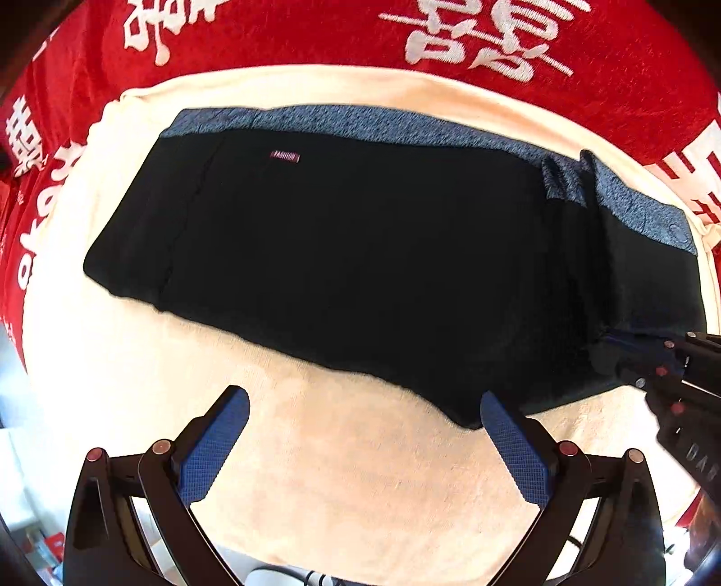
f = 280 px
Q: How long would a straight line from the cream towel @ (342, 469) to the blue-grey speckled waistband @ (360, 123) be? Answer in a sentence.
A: distance from the cream towel @ (342, 469) to the blue-grey speckled waistband @ (360, 123) is roughly 26.8 centimetres
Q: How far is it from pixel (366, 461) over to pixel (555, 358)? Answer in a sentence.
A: In the real scene, pixel (366, 461) and pixel (555, 358) are separated by 15.0 centimetres, point to point.
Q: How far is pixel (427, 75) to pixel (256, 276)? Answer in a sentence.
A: From pixel (427, 75) to pixel (256, 276) it is 23.7 centimetres.
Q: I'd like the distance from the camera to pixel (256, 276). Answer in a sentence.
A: From the look of it, pixel (256, 276) is 18.3 centimetres from the camera.
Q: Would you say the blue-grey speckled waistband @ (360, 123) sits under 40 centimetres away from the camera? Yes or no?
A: Yes
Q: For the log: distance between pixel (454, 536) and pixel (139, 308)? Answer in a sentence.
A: The estimated distance from pixel (139, 308) to pixel (454, 536) is 32.9 centimetres.
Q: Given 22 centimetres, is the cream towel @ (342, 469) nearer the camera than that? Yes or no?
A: Yes
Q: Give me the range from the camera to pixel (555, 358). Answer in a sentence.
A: In camera coordinates, pixel (555, 358) has a depth of 15.6 centimetres.
